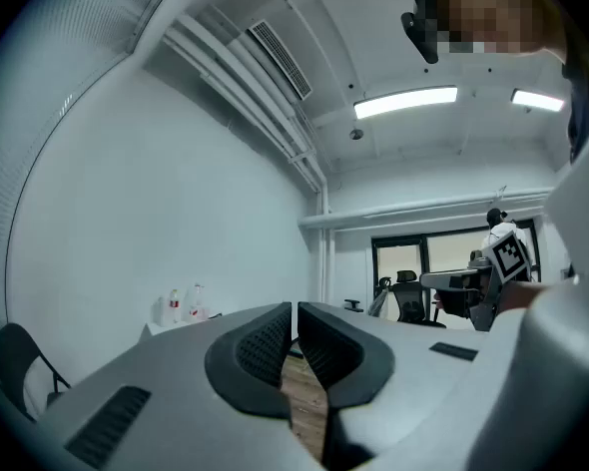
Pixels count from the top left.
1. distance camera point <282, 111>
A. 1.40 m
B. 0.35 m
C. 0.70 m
A
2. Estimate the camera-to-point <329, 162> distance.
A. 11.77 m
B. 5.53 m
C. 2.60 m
C
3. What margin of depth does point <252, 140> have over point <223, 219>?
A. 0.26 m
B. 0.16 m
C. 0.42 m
C
